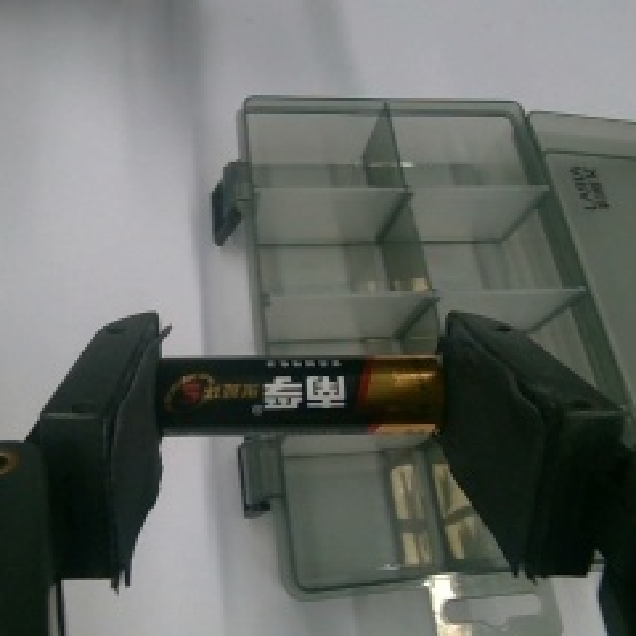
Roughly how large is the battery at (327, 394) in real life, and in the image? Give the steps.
Real size ≈ 4.3 cm
Edge pixels: (157, 394), (441, 394)
Apparent size = 441 − 157 = 284 px
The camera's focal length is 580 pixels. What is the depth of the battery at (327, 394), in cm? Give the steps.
Depth = focal length × real size ÷ apparent size = 580 × 4.3 ÷ 284 = 8.8 cm
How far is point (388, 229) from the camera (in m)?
0.259
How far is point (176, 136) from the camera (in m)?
0.290
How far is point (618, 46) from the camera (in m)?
0.347
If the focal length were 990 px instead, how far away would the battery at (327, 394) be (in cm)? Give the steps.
Depth = focal length × real size ÷ apparent size = 990 × 4.3 ÷ 284 = 15.0 cm
